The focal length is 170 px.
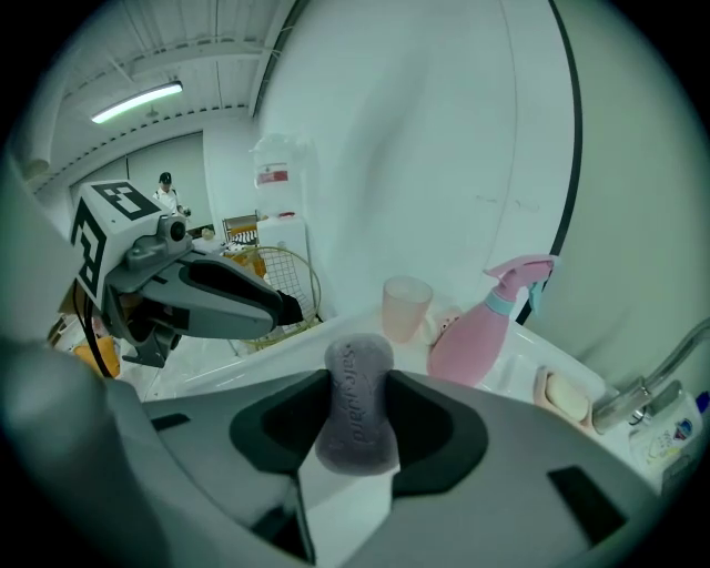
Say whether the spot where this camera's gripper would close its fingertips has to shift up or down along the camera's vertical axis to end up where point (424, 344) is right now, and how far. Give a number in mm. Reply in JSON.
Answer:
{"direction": "down", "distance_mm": 45}

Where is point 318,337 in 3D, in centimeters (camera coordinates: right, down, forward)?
(-6.0, 7.8, 25.8)

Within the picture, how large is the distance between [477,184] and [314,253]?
91.2 centimetres

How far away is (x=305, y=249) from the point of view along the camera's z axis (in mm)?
1065

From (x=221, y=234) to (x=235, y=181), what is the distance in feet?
3.712

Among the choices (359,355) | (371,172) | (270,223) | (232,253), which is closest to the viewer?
(359,355)

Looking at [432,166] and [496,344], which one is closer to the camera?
[496,344]

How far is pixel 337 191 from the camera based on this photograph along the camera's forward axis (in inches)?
24.36

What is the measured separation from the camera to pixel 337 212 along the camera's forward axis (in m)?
0.662

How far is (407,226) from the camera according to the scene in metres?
0.403

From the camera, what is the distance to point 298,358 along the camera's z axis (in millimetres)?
238

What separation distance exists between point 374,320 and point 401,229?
10.12 inches

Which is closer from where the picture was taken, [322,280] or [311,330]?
[311,330]

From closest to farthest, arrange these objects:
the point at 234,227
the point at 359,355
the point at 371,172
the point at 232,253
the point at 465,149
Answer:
the point at 359,355, the point at 465,149, the point at 371,172, the point at 232,253, the point at 234,227

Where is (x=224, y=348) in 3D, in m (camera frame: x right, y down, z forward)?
(-1.091, 0.496, 1.134)

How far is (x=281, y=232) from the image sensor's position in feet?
3.104

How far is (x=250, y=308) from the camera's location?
0.371 ft

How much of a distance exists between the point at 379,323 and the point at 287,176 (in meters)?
0.980

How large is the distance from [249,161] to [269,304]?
3.990 m

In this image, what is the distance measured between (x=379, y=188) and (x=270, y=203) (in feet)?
2.561

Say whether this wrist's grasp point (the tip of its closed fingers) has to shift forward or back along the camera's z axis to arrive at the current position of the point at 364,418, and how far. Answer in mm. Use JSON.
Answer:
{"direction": "back", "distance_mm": 20}

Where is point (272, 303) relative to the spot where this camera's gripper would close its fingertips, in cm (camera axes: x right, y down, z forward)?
(-7.1, -4.0, 3.9)

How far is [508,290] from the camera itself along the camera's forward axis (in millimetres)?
133

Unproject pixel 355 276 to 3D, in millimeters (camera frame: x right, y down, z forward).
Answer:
(-5, -49, 686)

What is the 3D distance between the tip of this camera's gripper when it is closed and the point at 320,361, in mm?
162

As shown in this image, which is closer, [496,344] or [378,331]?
[496,344]

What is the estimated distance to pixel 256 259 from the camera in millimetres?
1040
